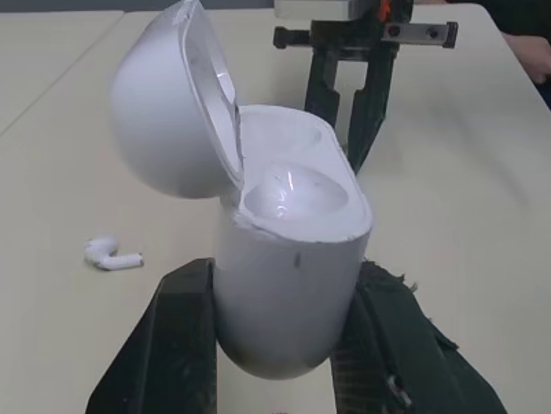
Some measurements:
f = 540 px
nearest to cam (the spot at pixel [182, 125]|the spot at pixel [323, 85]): The spot at pixel [182, 125].
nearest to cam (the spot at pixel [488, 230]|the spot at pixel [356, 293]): The spot at pixel [356, 293].
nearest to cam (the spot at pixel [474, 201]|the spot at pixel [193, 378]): The spot at pixel [193, 378].
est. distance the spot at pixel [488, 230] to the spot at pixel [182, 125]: 252 millimetres.
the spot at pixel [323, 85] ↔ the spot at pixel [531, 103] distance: 172 millimetres.
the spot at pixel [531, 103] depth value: 396 millimetres.
